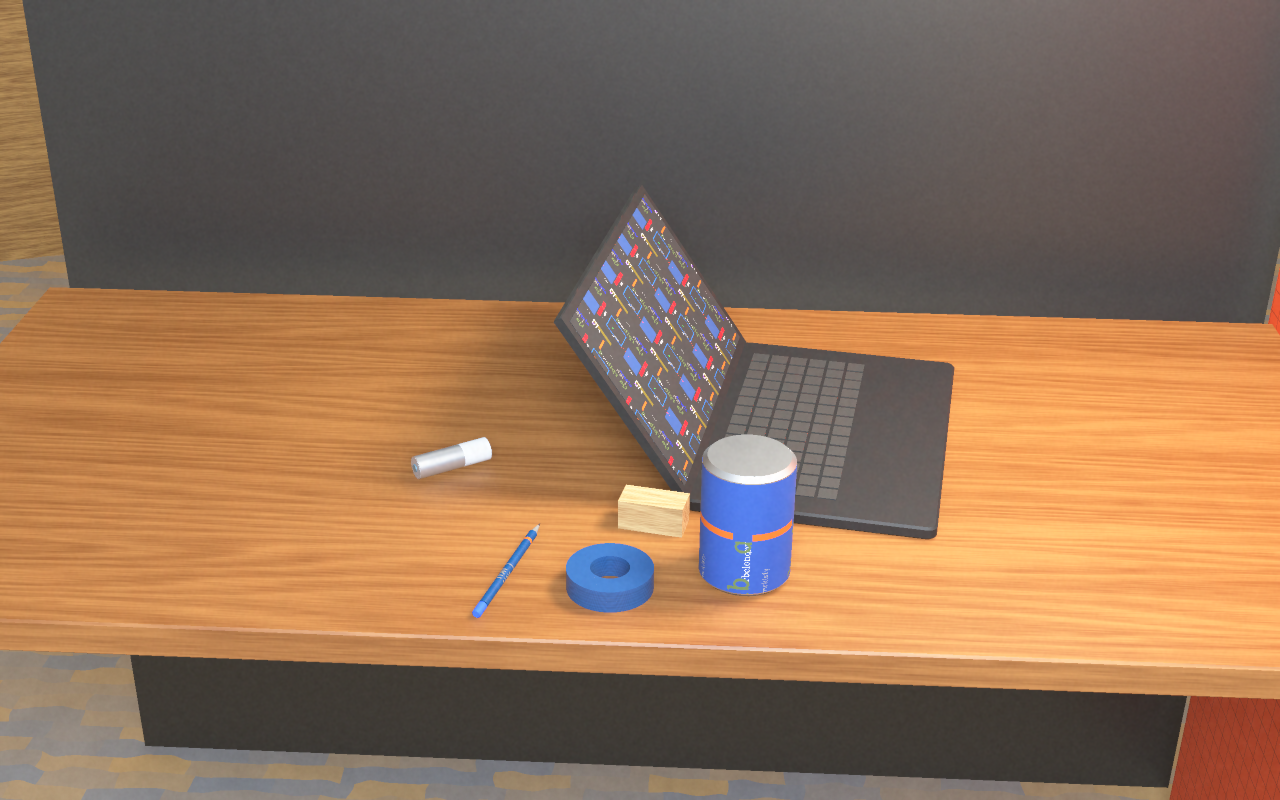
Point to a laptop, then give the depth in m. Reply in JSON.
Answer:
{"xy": [739, 386], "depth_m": 1.611}

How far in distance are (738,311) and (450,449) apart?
0.438m

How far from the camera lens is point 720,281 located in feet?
6.141

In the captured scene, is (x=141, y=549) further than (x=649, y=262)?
No

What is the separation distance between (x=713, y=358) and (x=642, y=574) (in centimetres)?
35.1

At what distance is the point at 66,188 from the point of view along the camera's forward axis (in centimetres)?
185.8

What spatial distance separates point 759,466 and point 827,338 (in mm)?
479

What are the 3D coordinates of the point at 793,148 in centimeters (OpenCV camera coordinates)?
(16.5, -27.1, 179.4)

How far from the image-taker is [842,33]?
1733mm

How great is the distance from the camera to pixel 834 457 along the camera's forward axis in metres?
1.489

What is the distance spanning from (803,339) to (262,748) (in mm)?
988

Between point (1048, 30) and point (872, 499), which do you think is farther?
point (1048, 30)

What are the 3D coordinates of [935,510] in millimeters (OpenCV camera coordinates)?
(251, 94, 1413)

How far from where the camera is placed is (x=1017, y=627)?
1286 millimetres

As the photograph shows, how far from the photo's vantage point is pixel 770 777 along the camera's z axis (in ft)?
7.180

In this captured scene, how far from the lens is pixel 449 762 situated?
2.208 m

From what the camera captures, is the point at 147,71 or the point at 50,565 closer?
the point at 50,565

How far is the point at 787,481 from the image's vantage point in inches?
50.38
